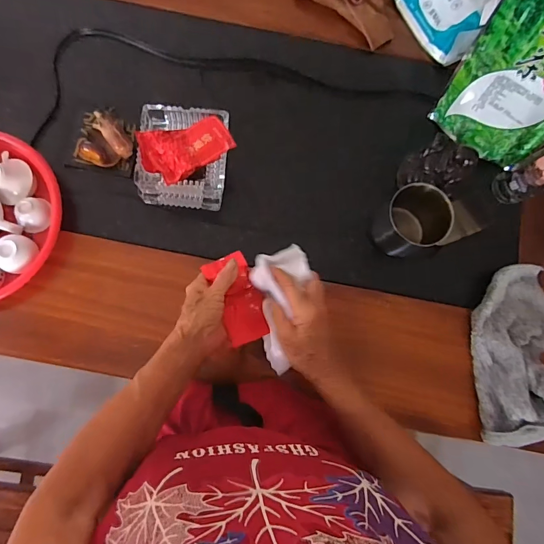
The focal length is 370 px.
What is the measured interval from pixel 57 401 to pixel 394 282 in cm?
122.6

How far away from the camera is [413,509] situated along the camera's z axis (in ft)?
1.190

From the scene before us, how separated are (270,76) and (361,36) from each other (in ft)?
0.600

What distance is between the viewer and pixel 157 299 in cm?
51.8

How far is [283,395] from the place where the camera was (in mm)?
472

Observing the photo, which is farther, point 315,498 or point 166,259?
point 166,259

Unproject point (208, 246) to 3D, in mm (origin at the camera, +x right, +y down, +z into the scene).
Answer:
(-97, -36, 553)

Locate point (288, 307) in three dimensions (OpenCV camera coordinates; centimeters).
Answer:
(1.7, 4.2, 42.0)

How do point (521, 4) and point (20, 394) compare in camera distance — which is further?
point (20, 394)

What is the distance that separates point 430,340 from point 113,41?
65.8cm

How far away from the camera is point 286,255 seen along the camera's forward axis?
1.471ft

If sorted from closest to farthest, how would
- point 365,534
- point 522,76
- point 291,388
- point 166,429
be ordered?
point 365,534 < point 166,429 < point 291,388 < point 522,76

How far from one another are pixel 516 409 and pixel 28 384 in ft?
4.392

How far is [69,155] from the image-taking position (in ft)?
1.819

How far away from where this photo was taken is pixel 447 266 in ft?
1.969

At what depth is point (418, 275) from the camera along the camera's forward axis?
0.595 meters

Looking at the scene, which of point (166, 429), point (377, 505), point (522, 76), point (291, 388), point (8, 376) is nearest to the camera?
point (377, 505)

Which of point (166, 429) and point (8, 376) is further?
point (8, 376)

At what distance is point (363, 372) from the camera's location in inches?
22.04

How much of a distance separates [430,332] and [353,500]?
1.183 ft

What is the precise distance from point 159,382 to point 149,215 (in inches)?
10.67

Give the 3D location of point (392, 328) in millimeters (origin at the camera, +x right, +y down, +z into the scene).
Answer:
(177, 88, 573)

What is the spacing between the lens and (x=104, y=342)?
504 millimetres
